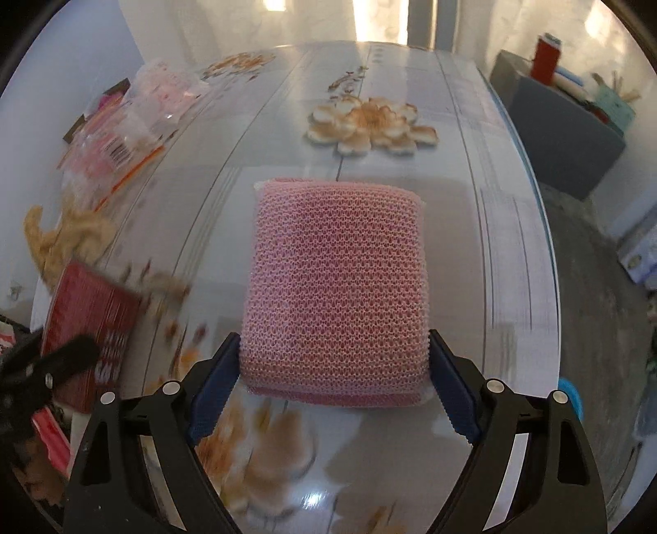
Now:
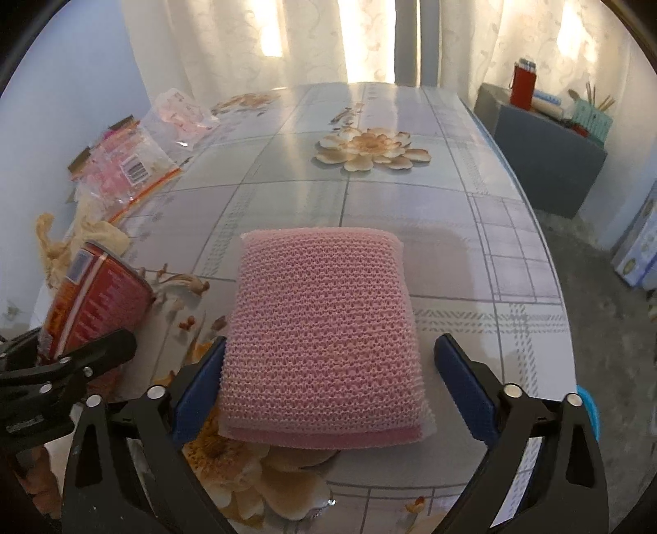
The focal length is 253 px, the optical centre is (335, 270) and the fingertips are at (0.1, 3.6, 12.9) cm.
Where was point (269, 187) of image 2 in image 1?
[254, 172]
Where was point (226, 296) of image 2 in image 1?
[207, 301]
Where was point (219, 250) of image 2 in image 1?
[200, 246]
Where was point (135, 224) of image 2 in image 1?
[120, 212]
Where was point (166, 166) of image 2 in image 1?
[150, 144]
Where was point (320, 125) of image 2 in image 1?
[316, 92]
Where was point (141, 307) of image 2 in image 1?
[128, 308]
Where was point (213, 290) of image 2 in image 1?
[193, 293]
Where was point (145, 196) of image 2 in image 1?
[129, 180]
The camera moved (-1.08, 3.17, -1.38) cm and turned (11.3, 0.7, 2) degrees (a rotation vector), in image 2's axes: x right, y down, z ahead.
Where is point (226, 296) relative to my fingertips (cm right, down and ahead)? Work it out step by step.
In image 1: (207, 301)
Lens distortion: large, but it mostly cancels out here
Without the rotation = (207, 301) rotated by (-11.3, -0.7, -2) degrees = (199, 359)
Parallax in y = 359 - 296 = 63 px
Pixels from centre = 359 - 270 = 89 px
Depth = (focal length * move down - pixels from centre * move ahead) / parallax = (253 * 3.17 - 89 * (-1.38)) / 63 = (802.01 - (-122.82)) / 63 = 924.83 / 63 = 14.7 cm
Right of the camera ~ -6.8 cm
Down from the camera ~ 1.6 cm
Offset = (right, down, depth) - fingertips = (-6.8, 1.6, 14.7) - (0.1, 3.6, 12.9) = (-6.9, -2.0, 1.8) cm
Between the fingers? no
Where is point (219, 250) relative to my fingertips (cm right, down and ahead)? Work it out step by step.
In image 1: (200, 246)
Lens distortion: large, but it mostly cancels out here
Without the rotation = (200, 246) rotated by (-11.3, -0.7, -2) degrees = (196, 301)
Parallax in y = 301 - 250 = 51 px
Pixels from centre = 301 - 270 = 31 px
Depth = (focal length * move down - pixels from centre * move ahead) / parallax = (253 * 3.17 - 31 * (-1.38)) / 51 = (802.01 - (-42.78)) / 51 = 844.79 / 51 = 16.6 cm
Right of the camera ~ -8.3 cm
Down from the camera ~ -1.4 cm
Offset = (right, down, depth) - fingertips = (-8.3, -1.4, 16.6) - (0.1, 3.6, 12.9) = (-8.4, -5.0, 3.7) cm
Between the fingers? no
